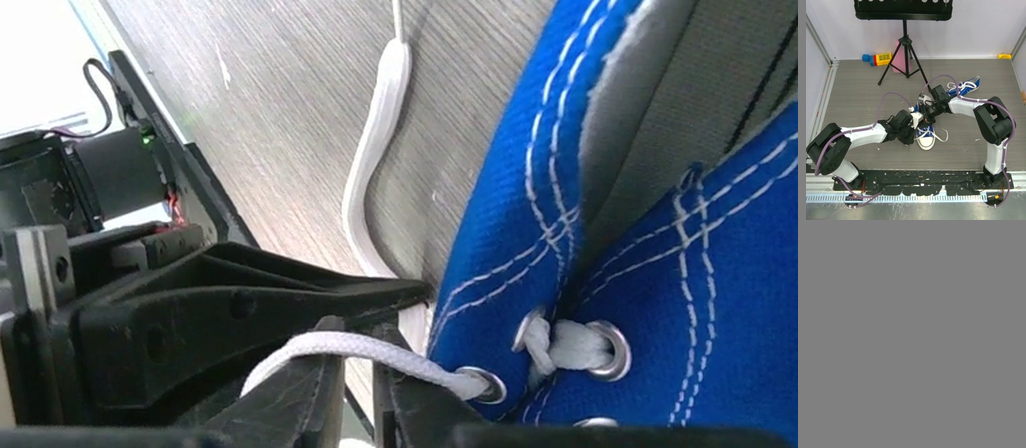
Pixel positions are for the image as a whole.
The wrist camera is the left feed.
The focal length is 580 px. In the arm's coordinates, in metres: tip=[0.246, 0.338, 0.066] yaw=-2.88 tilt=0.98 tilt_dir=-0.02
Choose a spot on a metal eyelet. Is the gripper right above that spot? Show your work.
Metal eyelet: pixel (607, 351)
Spot straight below the gripper: (504, 253)
Gap right in the picture ~ 0.060 m
Gap up in the picture ~ 0.038 m (as if seen from straight overhead; perspective puts the point's pixel below the landing spot)
Picture right, in the arm's axes = (cos(yaw), sin(yaw)) = (cos(-2.88), sin(-2.88)) = (-0.966, -0.259)
Picture up, in the arm's axes = (-sin(yaw), cos(yaw)) = (0.259, -0.966)
Move = gap right * picture right + gap up * picture up = 0.060 * (-0.966, -0.259) + 0.038 * (0.259, -0.966) = (-0.048, -0.052) m
New position = tip + move = (0.246, 0.338) + (-0.048, -0.052) = (0.198, 0.286) m
Length of the move = sqrt((-0.048)**2 + (-0.052)**2) = 0.071 m
Lined up (within 0.02 m)? 0.071 >= 0.02, so no
